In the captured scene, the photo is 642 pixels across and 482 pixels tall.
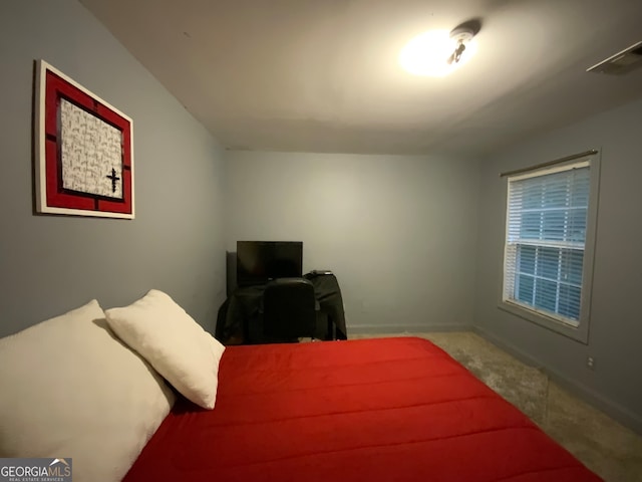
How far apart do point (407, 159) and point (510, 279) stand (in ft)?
6.21

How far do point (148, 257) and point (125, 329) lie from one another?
732 millimetres

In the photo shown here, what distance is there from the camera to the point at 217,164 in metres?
2.98

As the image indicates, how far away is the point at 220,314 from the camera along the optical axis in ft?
9.04

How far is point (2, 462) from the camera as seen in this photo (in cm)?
60

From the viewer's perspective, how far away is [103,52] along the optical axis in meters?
1.26

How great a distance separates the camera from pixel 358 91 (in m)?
1.84

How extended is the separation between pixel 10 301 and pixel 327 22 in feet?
5.34

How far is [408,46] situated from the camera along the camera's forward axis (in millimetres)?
1378

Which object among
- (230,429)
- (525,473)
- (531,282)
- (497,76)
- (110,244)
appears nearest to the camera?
(525,473)

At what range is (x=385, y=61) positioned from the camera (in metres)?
1.50

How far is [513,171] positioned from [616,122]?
3.12ft

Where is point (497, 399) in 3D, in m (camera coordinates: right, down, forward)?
(0.79, 0.71, 1.20)

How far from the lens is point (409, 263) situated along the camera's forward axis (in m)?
3.57

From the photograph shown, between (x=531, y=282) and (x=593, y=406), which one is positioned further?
(x=531, y=282)

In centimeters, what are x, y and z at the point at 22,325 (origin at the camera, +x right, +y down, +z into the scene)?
(-101, 29, 90)

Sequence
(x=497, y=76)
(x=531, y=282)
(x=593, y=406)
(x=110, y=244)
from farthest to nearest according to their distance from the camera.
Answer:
(x=531, y=282)
(x=593, y=406)
(x=497, y=76)
(x=110, y=244)

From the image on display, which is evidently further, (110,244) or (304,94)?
(304,94)

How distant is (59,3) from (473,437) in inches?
88.5

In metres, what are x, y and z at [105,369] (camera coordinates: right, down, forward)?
(-0.70, 0.42, 0.87)

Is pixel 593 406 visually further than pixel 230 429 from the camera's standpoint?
Yes

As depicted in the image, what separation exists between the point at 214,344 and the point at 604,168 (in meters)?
3.11

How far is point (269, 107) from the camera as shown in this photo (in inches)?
83.0
